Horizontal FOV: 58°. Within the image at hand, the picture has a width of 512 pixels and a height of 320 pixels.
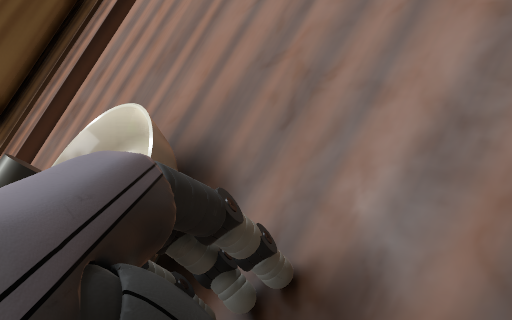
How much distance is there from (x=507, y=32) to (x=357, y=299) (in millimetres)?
120

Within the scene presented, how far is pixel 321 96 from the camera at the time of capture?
24.0 cm

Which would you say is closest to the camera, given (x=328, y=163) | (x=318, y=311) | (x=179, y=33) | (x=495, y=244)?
(x=495, y=244)

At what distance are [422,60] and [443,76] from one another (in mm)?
16

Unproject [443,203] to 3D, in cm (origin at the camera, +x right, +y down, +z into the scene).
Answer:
(6.7, 1.6, 16.5)

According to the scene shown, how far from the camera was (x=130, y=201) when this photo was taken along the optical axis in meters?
0.098

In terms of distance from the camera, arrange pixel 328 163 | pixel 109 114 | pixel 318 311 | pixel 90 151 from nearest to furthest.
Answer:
pixel 318 311 < pixel 328 163 < pixel 109 114 < pixel 90 151

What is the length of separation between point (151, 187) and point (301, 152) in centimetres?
12.8

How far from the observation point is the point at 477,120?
0.564ft

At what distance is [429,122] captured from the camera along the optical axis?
0.186 m

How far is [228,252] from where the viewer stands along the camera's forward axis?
0.174m

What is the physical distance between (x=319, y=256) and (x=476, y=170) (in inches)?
2.72

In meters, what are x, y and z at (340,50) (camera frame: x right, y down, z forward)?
(0.046, -0.059, 0.248)

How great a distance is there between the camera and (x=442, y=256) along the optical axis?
0.156 m

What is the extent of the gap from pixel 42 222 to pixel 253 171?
17.9 centimetres

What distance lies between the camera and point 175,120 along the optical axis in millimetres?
340

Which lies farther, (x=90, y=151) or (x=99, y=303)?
(x=90, y=151)

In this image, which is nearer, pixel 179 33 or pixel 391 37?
pixel 391 37

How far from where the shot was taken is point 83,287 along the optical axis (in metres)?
0.072

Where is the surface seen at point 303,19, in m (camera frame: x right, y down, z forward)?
(0.030, -0.088, 0.289)

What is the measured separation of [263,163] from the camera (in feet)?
0.805

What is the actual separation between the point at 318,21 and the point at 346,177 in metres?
0.118

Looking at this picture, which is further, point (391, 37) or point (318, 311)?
point (391, 37)
